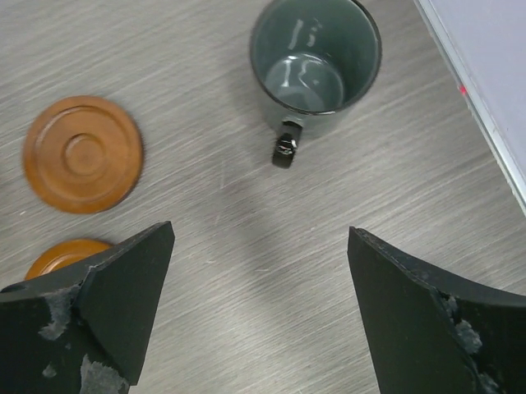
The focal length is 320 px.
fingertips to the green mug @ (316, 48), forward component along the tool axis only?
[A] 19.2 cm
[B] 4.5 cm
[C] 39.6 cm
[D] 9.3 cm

A

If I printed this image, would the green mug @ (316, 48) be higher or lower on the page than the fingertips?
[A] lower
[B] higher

B

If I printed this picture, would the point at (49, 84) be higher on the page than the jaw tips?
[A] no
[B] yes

B

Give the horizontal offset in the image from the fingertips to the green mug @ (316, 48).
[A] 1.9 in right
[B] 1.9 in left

A

